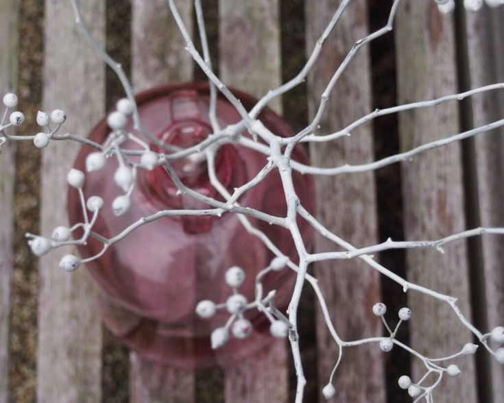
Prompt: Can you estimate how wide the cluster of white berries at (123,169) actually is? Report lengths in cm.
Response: 3.2

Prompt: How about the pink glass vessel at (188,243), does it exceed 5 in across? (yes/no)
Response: yes

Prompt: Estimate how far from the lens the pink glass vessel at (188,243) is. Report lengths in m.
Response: 0.613

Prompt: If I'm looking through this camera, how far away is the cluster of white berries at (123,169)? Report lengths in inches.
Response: 16.9

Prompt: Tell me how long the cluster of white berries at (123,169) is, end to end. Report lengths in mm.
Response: 51

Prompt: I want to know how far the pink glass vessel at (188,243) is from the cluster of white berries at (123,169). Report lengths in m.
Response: 0.188

